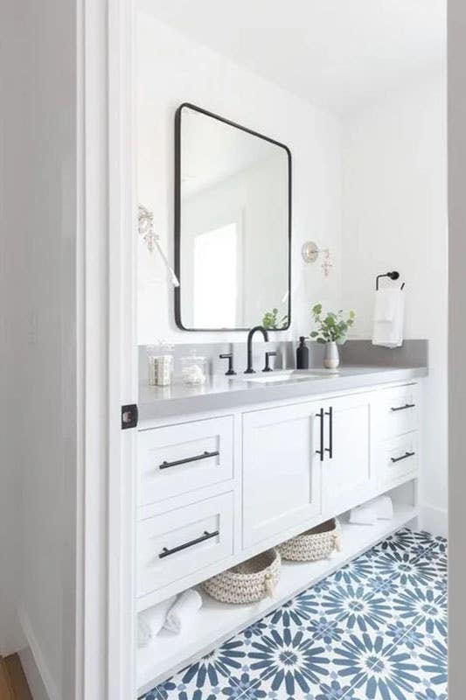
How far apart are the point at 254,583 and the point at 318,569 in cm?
43

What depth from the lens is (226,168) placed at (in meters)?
2.33

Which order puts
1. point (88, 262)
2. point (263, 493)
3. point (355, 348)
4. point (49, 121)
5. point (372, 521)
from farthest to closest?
1. point (355, 348)
2. point (372, 521)
3. point (263, 493)
4. point (49, 121)
5. point (88, 262)

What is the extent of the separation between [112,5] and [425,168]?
6.81ft

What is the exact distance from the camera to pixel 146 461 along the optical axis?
4.39ft

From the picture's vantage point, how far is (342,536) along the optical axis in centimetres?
232

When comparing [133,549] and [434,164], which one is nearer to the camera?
[133,549]

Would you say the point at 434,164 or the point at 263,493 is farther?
the point at 434,164

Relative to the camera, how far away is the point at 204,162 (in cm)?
223

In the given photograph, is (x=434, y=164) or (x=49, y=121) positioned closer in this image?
(x=49, y=121)

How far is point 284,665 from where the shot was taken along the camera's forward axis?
156 cm

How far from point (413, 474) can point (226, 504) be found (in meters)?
1.47

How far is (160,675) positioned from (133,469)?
777 millimetres

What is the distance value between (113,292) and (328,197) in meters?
2.19

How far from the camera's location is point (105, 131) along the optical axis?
1.04 m

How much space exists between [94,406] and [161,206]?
1.31 m

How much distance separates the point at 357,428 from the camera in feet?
7.07

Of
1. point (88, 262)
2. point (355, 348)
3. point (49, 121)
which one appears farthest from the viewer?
point (355, 348)

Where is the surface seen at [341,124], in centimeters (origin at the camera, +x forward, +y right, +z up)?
(296, 69, 144)

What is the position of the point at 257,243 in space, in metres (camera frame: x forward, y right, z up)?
(2.48, 0.13, 0.57)

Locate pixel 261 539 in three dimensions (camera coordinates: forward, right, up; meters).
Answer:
(1.69, 0.11, -0.69)

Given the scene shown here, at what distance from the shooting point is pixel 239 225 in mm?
2375

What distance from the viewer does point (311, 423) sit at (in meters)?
1.90
